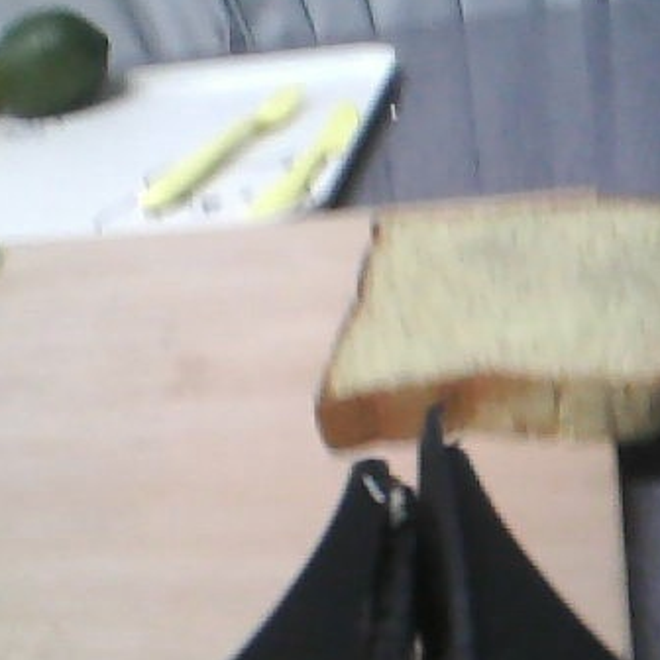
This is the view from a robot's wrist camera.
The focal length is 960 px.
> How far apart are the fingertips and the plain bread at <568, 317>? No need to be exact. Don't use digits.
seven inches
